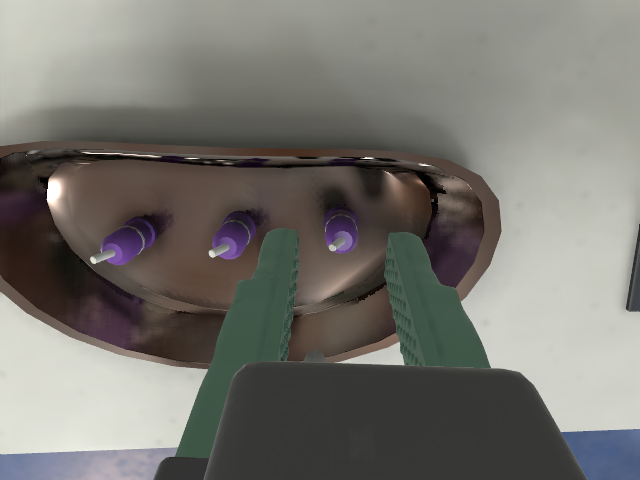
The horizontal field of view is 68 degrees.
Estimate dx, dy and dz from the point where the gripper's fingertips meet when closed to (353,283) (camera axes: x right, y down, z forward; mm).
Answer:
(8, 16, 55)

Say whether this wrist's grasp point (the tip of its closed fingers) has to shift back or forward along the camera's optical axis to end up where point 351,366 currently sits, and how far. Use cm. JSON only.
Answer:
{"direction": "back", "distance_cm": 11.9}

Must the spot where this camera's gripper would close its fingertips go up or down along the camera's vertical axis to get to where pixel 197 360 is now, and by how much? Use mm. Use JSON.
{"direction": "down", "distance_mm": 46}

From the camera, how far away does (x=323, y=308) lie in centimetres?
22.5

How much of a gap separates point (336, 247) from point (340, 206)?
0.037 m

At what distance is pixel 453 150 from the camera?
8.18 inches

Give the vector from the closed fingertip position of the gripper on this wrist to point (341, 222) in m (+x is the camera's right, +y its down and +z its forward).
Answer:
(0.001, -0.011, 0.018)

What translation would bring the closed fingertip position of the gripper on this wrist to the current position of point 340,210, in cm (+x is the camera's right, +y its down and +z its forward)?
(0.1, -1.7, 3.8)

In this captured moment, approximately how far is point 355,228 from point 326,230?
1.2cm

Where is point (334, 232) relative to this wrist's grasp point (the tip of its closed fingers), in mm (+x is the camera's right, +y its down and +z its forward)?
(-2, -7, 16)

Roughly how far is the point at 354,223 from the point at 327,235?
1.5 cm

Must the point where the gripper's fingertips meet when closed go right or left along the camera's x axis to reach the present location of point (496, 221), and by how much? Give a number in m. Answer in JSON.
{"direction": "right", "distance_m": 0.059}

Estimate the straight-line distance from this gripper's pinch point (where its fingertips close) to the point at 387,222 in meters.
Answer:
0.053

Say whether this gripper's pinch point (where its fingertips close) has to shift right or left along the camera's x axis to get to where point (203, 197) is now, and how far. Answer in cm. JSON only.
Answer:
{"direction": "left", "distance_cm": 6.0}

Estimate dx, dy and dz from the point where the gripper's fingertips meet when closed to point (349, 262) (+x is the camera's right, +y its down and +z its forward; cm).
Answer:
(0.6, 0.6, 5.2)

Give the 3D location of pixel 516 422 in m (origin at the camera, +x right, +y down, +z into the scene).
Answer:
(0.018, 0.016, 0.043)

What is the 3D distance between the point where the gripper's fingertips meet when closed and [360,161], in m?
0.053

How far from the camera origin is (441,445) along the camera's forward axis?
40mm

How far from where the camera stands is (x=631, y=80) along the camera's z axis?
0.199 metres

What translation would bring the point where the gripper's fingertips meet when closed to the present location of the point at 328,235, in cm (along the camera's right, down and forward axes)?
(-0.4, -0.6, 1.8)
